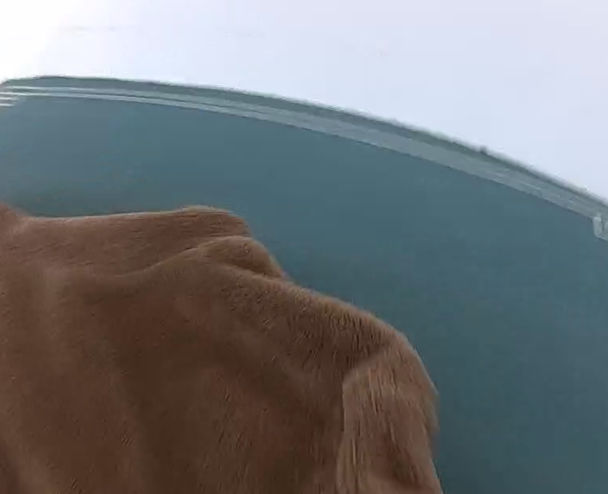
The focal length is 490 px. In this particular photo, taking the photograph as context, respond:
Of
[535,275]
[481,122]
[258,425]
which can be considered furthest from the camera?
[481,122]

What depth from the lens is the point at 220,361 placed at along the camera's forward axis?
18.8 centimetres

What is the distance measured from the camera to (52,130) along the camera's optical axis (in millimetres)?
348

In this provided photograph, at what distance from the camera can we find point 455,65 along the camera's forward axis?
0.335 metres

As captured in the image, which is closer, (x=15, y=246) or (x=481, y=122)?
(x=15, y=246)

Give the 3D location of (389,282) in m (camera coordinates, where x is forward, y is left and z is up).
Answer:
(0.239, -0.042, -0.017)

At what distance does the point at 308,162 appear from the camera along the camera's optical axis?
31.6cm

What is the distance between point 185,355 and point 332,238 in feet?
0.344

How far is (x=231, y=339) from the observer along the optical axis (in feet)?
0.631

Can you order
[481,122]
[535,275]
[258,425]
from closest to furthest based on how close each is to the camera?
[258,425]
[535,275]
[481,122]

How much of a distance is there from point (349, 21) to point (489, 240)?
0.630 feet

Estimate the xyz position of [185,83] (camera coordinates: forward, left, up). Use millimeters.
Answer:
(402, 103, 145)

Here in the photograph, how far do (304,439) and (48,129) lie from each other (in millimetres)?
325

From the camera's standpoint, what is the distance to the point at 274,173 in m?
0.303

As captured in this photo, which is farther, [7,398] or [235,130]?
[235,130]

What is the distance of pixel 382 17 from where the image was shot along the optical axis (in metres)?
0.328

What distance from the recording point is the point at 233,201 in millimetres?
279

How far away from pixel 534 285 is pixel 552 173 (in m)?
0.152

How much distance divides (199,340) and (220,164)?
5.76 inches

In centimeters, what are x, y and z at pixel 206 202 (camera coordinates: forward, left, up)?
(27.7, 5.5, 2.7)

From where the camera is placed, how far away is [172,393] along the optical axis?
0.181 metres

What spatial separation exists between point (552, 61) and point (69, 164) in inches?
13.16

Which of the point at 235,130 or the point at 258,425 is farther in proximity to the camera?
the point at 235,130
